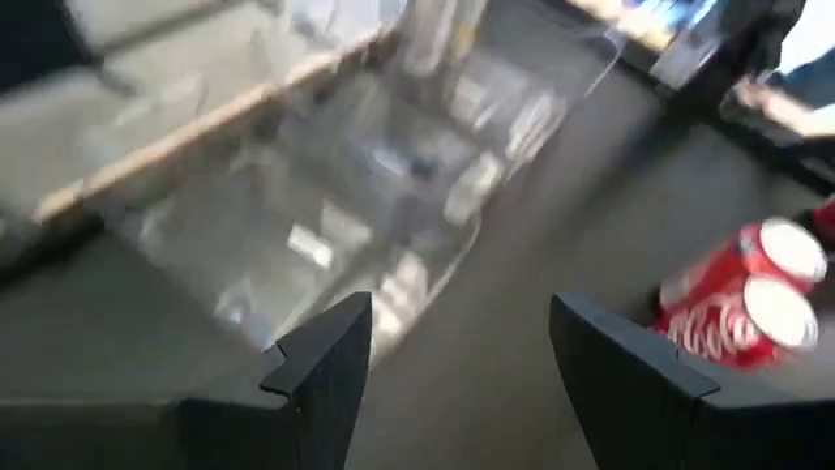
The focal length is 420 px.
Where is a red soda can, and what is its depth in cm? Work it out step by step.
Location: (749, 327)
Endpoints: (722, 290), (753, 369)
Span in the image = √((753 - 722)² + (369 - 290)²) = 85 px
Physical span ≈ 5.8 cm
Depth = focal length · physical span / span in the image = 420 · 5.8 / 85 = 28.7 cm
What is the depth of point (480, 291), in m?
0.398
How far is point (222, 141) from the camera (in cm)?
41.8
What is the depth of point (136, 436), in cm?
3.5
